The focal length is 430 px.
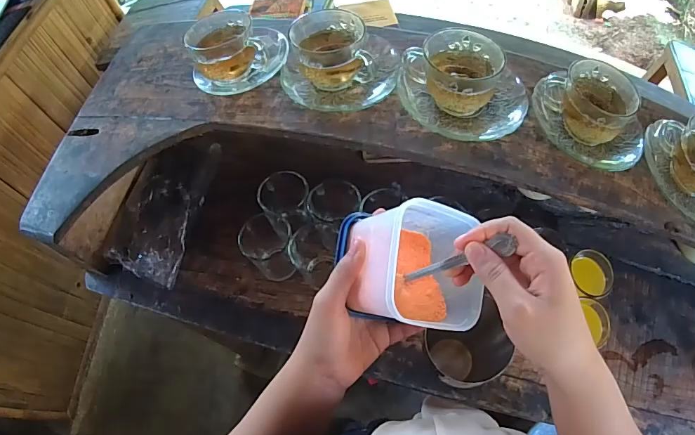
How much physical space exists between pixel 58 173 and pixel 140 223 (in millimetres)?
142

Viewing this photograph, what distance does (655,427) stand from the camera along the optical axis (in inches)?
15.70

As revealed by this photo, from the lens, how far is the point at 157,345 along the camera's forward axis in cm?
136.0

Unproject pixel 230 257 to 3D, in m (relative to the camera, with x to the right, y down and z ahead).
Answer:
(-0.154, 0.050, 0.555)

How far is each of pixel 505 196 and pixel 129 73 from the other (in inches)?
22.36

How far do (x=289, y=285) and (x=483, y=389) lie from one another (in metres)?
0.267

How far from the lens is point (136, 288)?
538 mm

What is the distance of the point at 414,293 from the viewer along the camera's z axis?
33.3 centimetres

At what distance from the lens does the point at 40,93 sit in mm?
967

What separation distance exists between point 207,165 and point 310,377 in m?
0.388

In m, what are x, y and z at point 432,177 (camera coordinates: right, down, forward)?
(0.119, -0.059, 0.604)

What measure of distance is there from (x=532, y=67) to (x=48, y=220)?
62.3 centimetres

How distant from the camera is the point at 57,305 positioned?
1.118 m

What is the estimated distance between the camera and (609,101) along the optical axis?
41.0cm

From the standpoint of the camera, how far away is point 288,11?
70.9cm

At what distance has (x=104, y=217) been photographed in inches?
21.02

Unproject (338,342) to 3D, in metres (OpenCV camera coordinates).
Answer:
(-0.007, 0.095, 0.320)
